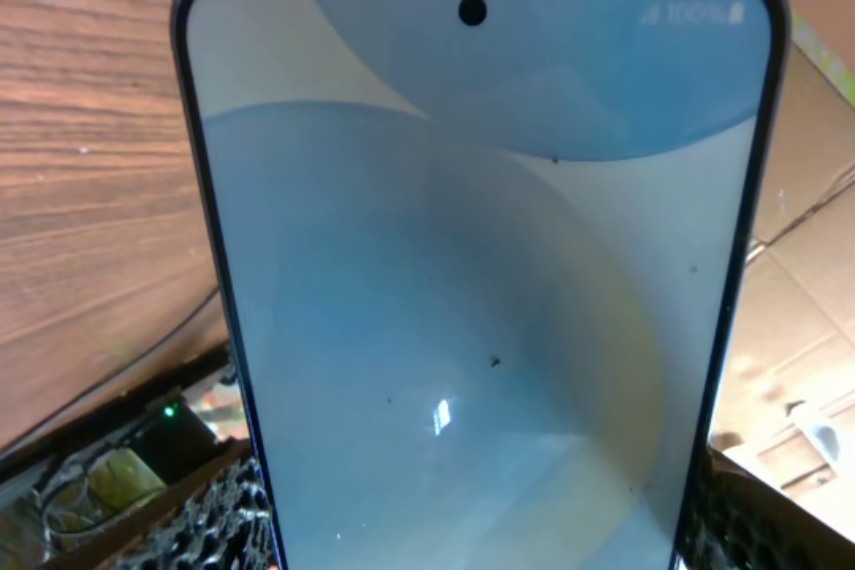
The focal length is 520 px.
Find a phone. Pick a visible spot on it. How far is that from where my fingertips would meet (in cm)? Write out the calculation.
Where the fingertips would meet: at (480, 467), depth ≈ 9.5 cm
Phone: at (478, 159), depth ≈ 7.0 cm
Ahead = object depth − fingertip depth = 7.0 − 9.5 = -2.5 cm
Right of the fingertips ≈ 0.0 cm
Down from the fingertips ≈ -5.1 cm
Straight-line distance = √(ahead² + right² + down²) = √((-2.5)² + 0.0² + (-5.1)²) = 5.7 cm
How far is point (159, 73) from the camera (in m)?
0.212
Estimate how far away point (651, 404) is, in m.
0.082
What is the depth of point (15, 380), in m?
0.325
